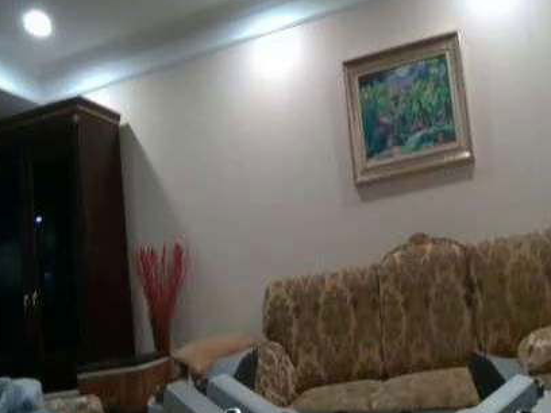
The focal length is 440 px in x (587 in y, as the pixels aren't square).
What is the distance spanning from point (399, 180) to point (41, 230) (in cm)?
250.8

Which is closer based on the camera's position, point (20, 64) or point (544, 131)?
point (544, 131)

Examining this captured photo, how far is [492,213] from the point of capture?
8.757 feet

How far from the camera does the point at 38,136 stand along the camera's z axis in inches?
133.08

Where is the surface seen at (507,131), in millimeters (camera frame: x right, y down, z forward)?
(1506, -368, 2676)

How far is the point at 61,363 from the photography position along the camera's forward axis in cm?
318.8

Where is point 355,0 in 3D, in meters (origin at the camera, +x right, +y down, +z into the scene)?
(0.578, -1.099, 3.096)

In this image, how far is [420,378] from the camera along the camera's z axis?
7.080 feet

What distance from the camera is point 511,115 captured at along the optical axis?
2.675m

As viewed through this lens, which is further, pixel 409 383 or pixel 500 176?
pixel 500 176

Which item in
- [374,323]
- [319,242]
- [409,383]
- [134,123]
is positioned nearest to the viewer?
[409,383]

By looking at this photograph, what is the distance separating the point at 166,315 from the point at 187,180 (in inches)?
30.18

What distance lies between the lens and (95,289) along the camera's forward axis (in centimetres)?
322.1

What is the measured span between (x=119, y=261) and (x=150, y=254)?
334mm

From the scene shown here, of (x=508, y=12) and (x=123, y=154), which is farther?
(x=123, y=154)

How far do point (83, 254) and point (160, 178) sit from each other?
677 millimetres

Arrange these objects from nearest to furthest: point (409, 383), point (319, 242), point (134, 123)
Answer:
1. point (409, 383)
2. point (319, 242)
3. point (134, 123)

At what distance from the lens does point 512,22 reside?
106.71 inches

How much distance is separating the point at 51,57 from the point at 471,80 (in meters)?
3.259

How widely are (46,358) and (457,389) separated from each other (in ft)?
8.957

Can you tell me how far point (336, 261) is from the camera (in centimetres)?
299.8

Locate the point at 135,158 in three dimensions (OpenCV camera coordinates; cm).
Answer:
(-107.0, -27.7, 362.8)

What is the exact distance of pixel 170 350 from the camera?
132.22 inches
